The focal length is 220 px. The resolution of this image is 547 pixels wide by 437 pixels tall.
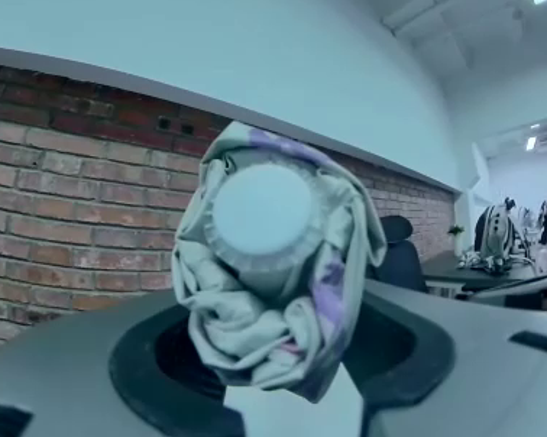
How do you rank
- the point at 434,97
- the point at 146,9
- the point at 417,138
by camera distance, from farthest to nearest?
the point at 434,97 → the point at 417,138 → the point at 146,9

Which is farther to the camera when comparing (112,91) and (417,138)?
(417,138)

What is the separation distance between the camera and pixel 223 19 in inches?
21.45

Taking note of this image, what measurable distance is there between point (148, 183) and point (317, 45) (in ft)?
3.092

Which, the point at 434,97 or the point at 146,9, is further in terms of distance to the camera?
the point at 434,97

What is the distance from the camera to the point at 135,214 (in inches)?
22.28

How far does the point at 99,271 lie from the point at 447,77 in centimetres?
424.6

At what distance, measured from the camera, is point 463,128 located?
228.3cm

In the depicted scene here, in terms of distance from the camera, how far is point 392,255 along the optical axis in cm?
105.9

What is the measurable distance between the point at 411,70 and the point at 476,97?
1620 mm

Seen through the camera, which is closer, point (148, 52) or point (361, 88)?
point (148, 52)

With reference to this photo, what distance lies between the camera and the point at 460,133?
91.44 inches

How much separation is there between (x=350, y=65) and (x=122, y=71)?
108.8 centimetres

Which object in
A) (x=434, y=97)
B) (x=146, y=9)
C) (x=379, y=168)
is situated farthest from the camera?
(x=434, y=97)

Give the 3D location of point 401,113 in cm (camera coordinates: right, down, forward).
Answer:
(90.7, -70.3, 127.0)

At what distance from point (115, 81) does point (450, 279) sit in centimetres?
178.8

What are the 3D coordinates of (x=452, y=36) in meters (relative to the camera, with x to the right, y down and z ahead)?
(2.199, -2.072, 1.581)

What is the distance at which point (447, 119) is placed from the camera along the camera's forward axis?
2.251m

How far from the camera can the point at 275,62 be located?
2.201 ft

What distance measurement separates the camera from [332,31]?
34.94 inches

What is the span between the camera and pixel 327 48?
2.794ft

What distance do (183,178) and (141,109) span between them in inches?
10.05

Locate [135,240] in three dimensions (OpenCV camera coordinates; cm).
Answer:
(-38.4, 7.5, 56.7)
